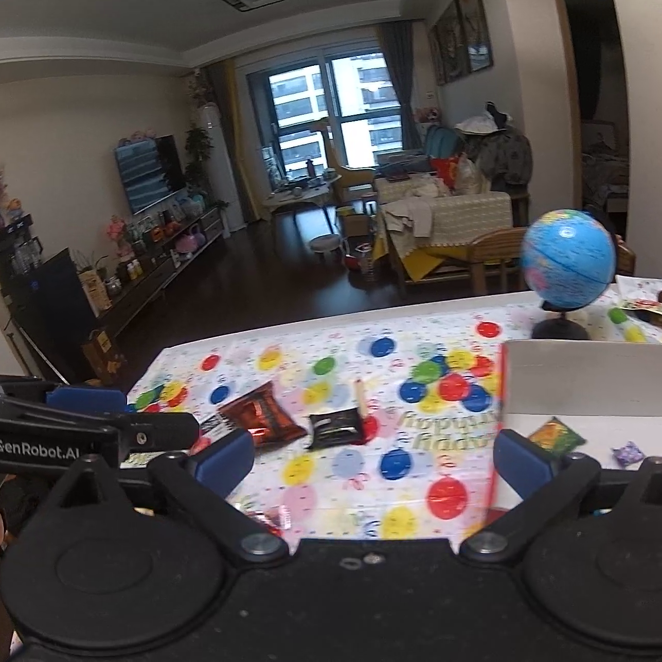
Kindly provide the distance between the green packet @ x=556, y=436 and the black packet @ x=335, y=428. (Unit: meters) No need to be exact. 0.26 m.
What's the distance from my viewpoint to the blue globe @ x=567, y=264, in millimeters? 435 mm.
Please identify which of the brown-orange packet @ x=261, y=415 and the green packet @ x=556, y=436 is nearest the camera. The green packet.
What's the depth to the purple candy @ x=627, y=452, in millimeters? 358 mm.
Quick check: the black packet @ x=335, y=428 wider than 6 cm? No.
